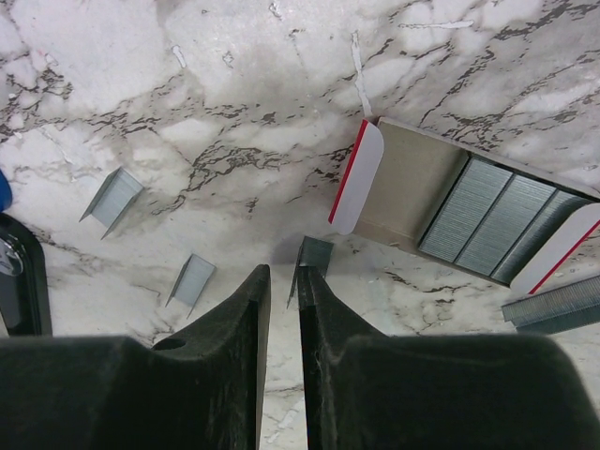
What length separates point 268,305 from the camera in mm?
134

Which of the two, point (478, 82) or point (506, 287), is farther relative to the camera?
point (506, 287)

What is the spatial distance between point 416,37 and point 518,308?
4.06 inches

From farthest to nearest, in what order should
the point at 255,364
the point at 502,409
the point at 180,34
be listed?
the point at 180,34 → the point at 255,364 → the point at 502,409

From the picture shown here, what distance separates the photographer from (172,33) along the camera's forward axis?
11.4 centimetres

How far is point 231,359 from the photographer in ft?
0.21

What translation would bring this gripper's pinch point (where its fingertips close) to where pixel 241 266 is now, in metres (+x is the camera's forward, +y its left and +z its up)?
(0.015, 0.020, 0.000)

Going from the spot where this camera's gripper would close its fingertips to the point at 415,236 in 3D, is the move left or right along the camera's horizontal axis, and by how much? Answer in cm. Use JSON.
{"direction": "right", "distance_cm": 4.7}

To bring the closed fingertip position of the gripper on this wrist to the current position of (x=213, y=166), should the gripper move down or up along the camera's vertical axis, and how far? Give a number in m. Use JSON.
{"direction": "up", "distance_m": 0.041}

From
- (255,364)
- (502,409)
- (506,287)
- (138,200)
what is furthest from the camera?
(138,200)

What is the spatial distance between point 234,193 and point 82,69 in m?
0.07

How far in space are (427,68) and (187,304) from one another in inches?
6.04

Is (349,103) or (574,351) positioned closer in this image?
(349,103)

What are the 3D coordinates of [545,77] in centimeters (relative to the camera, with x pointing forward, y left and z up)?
(9.6, -6.4, 3.9)

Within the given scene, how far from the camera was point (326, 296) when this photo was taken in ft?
0.35

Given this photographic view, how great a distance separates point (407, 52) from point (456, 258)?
0.218ft

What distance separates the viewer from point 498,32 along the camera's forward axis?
93mm

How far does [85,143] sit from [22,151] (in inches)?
1.44

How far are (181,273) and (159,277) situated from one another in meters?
0.01

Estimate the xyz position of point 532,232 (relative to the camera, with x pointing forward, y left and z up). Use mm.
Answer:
(111, -70, -2)

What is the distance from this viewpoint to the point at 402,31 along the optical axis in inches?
3.88

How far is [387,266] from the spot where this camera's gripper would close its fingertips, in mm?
41

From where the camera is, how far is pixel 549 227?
0.356 feet

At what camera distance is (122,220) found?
16.7cm

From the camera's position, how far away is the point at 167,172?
0.477ft

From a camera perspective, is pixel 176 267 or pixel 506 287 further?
pixel 176 267

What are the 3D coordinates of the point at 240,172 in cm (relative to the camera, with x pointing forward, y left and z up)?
(13.6, 2.3, 2.0)
